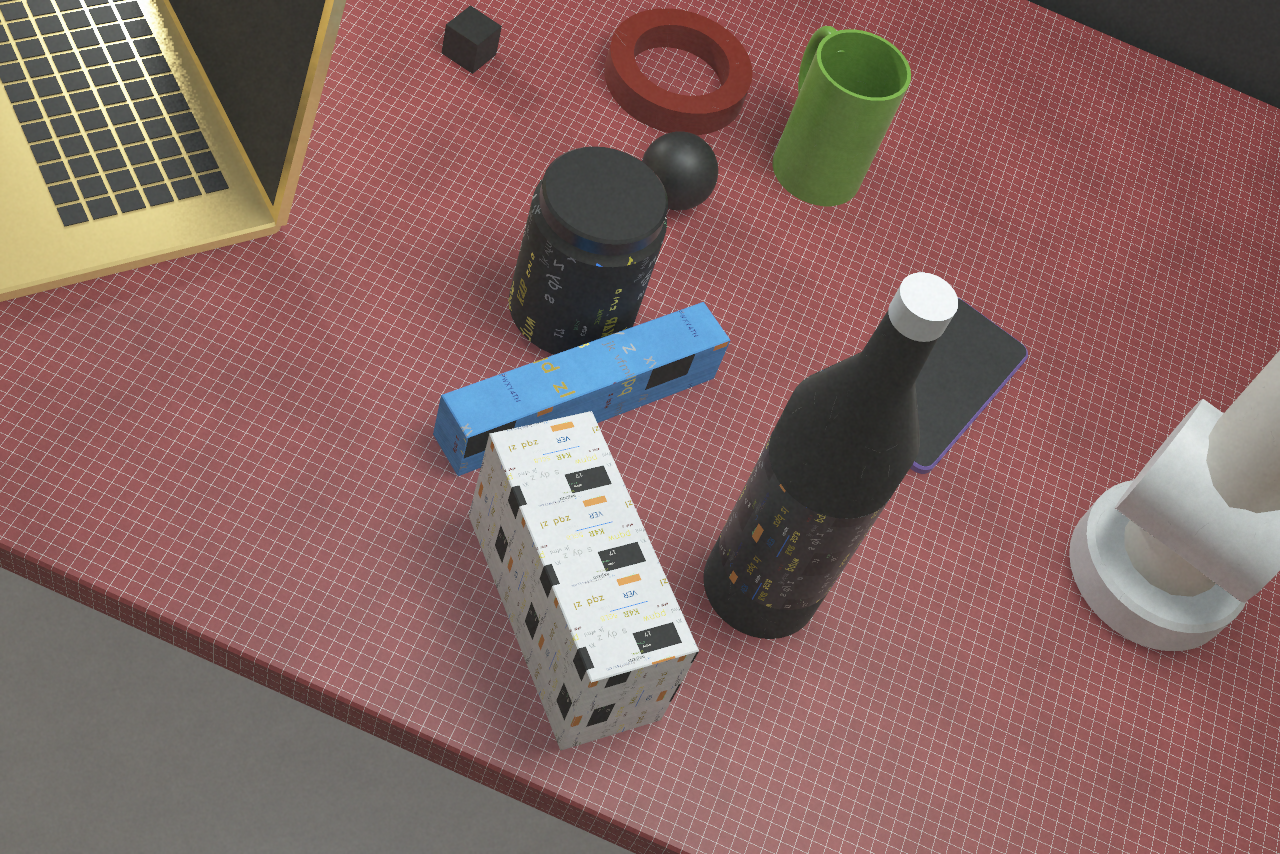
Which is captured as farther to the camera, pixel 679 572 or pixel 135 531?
pixel 679 572

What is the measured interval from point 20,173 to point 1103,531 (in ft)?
2.48

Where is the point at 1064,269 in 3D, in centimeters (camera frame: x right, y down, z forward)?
(32.7, -12.1, 126.4)

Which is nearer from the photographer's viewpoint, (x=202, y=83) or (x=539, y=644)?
(x=539, y=644)

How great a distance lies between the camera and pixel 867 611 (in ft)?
3.46

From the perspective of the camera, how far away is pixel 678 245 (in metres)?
1.19

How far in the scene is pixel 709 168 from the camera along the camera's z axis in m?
1.18

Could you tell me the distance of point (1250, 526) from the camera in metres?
0.99

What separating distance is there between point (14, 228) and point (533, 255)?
33.6cm

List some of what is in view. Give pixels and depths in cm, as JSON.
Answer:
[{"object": "mug", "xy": [837, 117], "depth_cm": 117.2}]

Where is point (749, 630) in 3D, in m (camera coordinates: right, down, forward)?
(0.068, 0.126, 1.021)

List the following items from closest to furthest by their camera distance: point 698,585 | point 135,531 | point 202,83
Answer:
1. point 135,531
2. point 698,585
3. point 202,83

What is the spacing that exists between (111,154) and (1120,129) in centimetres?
80.3

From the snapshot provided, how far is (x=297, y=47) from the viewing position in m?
1.02

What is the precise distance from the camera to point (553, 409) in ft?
3.40

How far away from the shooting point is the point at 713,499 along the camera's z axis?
1.08 metres

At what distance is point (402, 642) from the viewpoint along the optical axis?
38.28 inches

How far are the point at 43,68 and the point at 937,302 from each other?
678 mm
